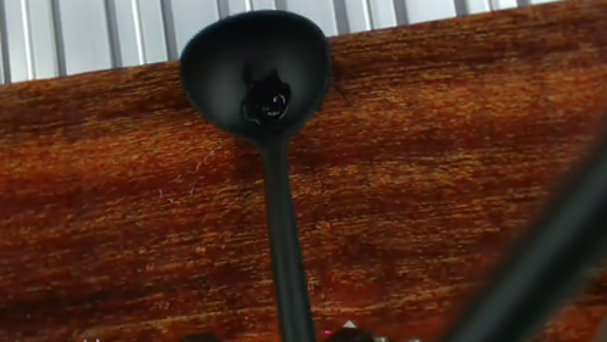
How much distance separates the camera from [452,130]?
1.429ft

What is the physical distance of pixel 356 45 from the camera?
44.6 centimetres

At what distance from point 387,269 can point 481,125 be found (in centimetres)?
11.3

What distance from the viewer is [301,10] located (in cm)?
45.1

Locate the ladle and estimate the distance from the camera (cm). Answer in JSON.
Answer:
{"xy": [255, 71], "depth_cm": 41.6}

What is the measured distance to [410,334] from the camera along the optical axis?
420 millimetres

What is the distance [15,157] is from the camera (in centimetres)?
44.8

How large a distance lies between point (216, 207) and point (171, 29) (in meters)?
0.130

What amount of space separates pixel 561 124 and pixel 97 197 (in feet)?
1.030

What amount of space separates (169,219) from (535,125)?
0.824 feet

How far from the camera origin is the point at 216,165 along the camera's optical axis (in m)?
0.441

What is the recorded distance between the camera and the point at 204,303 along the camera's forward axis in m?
0.429

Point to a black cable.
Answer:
[591, 207]

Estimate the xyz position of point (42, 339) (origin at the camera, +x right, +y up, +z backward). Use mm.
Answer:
(-175, -113, -431)

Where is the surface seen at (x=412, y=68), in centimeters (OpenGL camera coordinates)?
(7.3, 6.9, -44.2)

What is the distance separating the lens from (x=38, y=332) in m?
0.432
